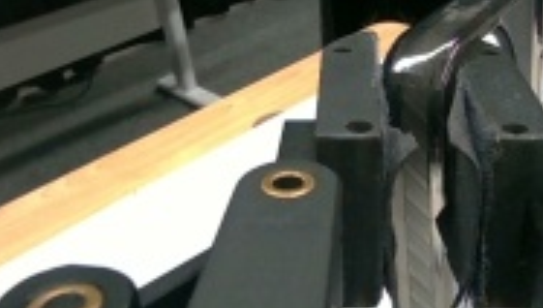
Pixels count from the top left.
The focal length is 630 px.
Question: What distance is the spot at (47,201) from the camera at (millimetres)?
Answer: roughly 520 millimetres

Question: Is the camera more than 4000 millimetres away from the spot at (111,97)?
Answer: no

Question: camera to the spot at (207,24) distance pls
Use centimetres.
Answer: roughly 255 centimetres

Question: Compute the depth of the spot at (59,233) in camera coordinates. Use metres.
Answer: roughly 0.48 metres

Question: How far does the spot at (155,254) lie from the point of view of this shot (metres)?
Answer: roughly 0.42 metres

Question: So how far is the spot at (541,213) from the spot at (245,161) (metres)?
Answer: roughly 0.43 metres

